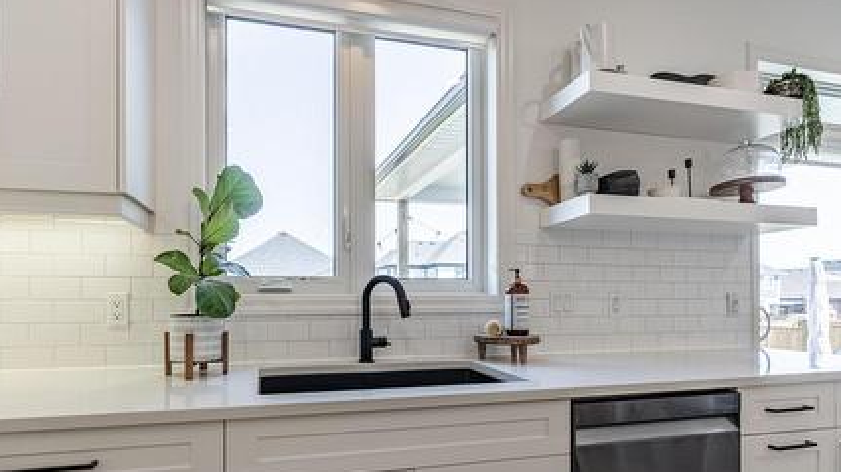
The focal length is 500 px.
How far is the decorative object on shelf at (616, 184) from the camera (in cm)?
195.5
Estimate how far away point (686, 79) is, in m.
2.078
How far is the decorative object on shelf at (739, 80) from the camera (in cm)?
203.1
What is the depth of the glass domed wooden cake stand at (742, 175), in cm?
225.0
